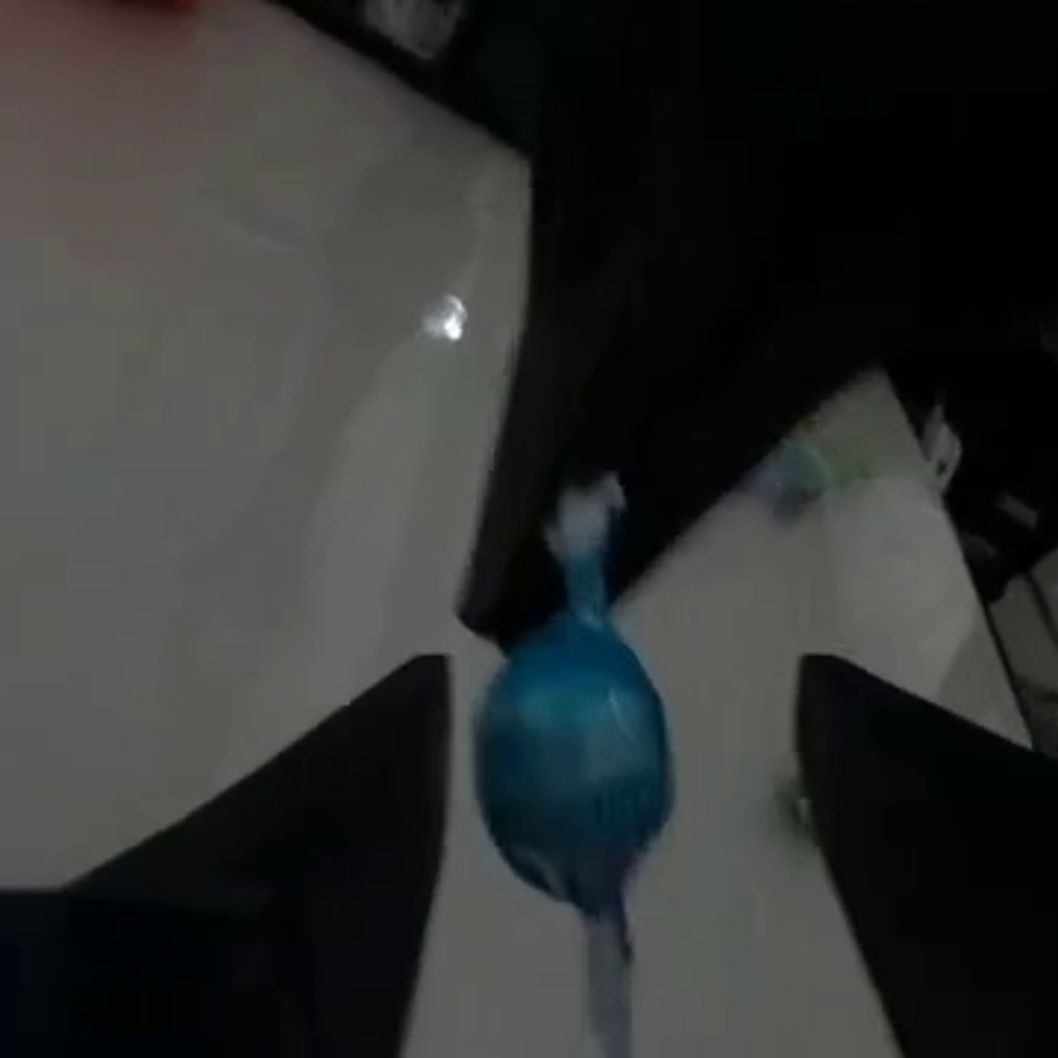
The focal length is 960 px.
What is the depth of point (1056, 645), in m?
2.709
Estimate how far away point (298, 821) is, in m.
0.066
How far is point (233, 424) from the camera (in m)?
0.311
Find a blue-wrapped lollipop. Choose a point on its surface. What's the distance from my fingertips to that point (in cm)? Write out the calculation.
Where the fingertips would meet: pixel (633, 704), depth ≈ 11.0 cm
Blue-wrapped lollipop: pixel (574, 777), depth ≈ 8.4 cm
Ahead = object depth − fingertip depth = 8.4 − 11.0 = -2.6 cm
Right of the fingertips ≈ -0.8 cm
Down from the fingertips ≈ 0.2 cm
Total distance = √(ahead² + right² + down²) = √((-2.6)² + (-0.8)² + 0.2²) = 2.7 cm
